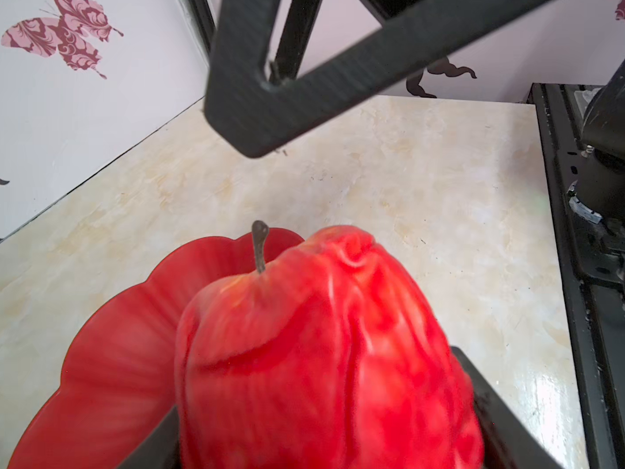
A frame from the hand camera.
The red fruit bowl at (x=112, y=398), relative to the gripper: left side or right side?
left

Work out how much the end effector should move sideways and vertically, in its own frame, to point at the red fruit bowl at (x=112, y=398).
left 7.0in, down 6.0in

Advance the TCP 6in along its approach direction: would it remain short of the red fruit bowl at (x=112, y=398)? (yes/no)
no

